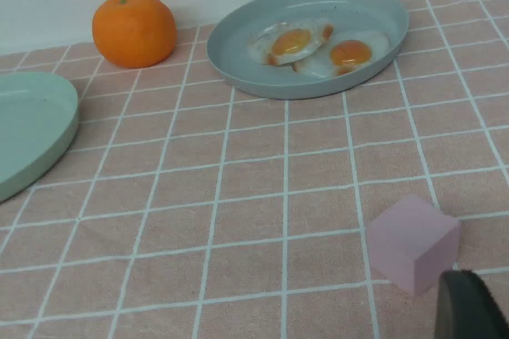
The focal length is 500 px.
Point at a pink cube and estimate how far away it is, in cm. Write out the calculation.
Pixel: (411, 233)
Edge pixels: (386, 277), (437, 209)
Size in pixels = √((437 − 386)² + (277 − 209)²) = 85 px
Physical size ≈ 4.6 cm
Distance = focal length × physical size / size in pixels = 500 × 4.6 / 85 = 27.1 cm
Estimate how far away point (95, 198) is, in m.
0.362
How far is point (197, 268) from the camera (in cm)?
30.3
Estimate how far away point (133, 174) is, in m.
0.377
